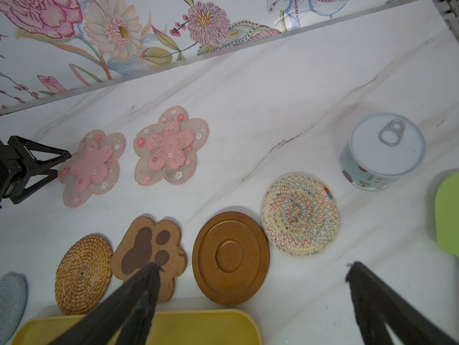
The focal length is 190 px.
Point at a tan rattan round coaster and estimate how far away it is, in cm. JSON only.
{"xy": [84, 272], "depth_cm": 30.9}
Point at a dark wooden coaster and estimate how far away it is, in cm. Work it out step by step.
Position in the image: (231, 254)
Endpoints: (194, 245), (267, 271)
Apparent size = sqrt((267 - 194)^2 + (271 - 245)^2) = 77 px
Actual size: about 10.7 cm
Distance from the camera = focal length * actual size / apparent size = 190 * 10.7 / 77 = 26.4 cm
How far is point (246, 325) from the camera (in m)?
0.23
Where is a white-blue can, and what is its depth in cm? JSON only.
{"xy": [384, 151], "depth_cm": 21.3}
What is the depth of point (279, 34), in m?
0.41
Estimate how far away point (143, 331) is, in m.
0.08
